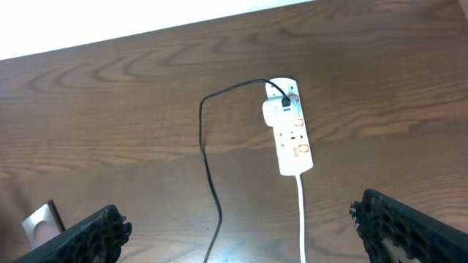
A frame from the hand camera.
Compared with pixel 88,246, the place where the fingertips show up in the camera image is higher.
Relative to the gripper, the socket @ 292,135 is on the right.
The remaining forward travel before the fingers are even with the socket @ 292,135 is 359 millimeters.
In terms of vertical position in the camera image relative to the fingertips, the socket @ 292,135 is further up.
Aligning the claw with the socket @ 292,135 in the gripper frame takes 118 millimeters to the right and 136 millimeters down.
